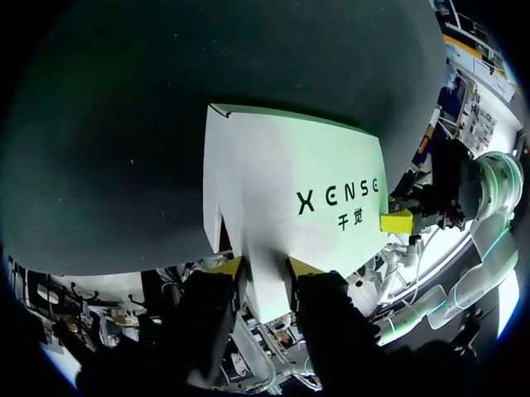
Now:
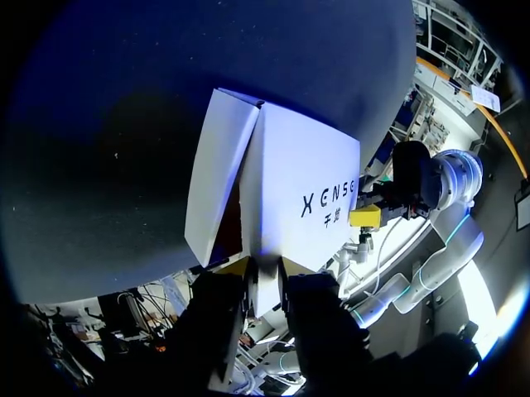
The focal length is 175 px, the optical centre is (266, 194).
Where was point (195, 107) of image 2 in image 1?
[183, 121]
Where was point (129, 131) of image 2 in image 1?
[138, 146]
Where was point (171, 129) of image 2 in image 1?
[168, 140]
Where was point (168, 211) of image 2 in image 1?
[180, 203]
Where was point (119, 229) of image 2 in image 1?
[142, 216]
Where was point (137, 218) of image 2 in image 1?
[156, 208]
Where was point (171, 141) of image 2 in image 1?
[171, 148]
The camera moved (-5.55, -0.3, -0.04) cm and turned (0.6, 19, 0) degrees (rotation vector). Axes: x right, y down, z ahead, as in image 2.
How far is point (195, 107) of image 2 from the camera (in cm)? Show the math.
In image 1: (183, 121)
Lens distortion: too large to triangulate
Estimated depth ≈ 8.9 cm
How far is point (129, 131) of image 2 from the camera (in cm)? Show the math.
In image 1: (138, 146)
Lens distortion: too large to triangulate
Estimated depth ≈ 6.9 cm
